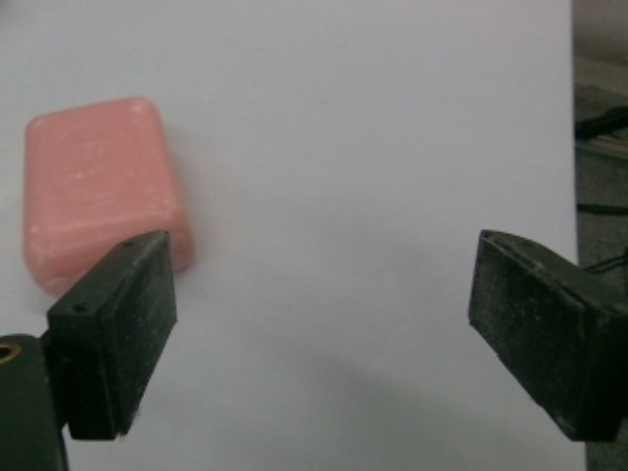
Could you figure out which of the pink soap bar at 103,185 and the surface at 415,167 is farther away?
surface at 415,167

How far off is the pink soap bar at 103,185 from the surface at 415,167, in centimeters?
12.6

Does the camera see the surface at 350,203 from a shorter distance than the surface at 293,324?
nope

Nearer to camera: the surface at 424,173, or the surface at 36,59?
surface at 424,173

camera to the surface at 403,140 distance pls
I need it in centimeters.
20.0

